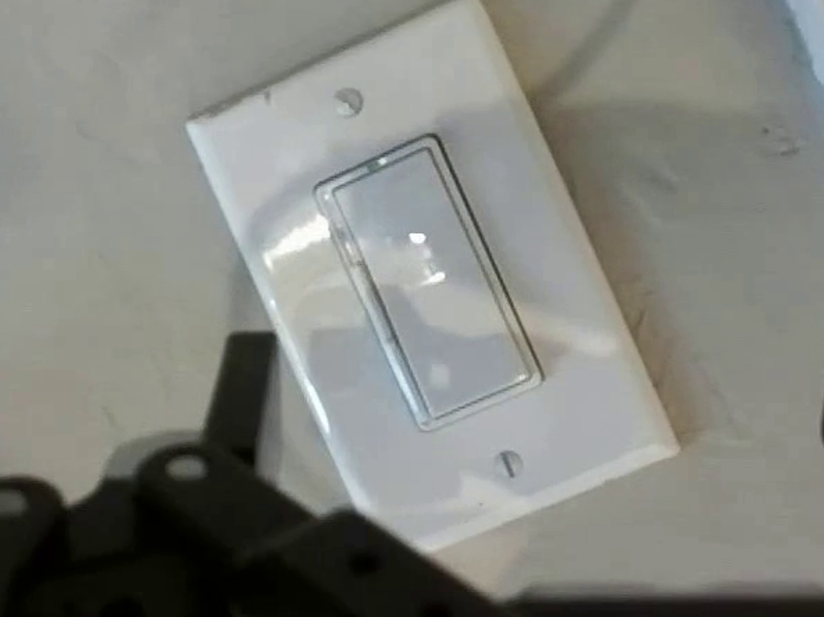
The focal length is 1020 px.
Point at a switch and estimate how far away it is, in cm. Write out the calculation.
Position in the image: (435, 284)
Endpoints: (372, 158), (482, 405)
Apparent size = √((482 - 372)² + (405 - 158)²) = 270 px
Actual size ≈ 6.5 cm
Depth = focal length × actual size / apparent size = 1020 × 6.5 / 270 = 24.6 cm
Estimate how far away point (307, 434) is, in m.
0.258
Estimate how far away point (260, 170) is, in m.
0.250
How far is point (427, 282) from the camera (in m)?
0.245
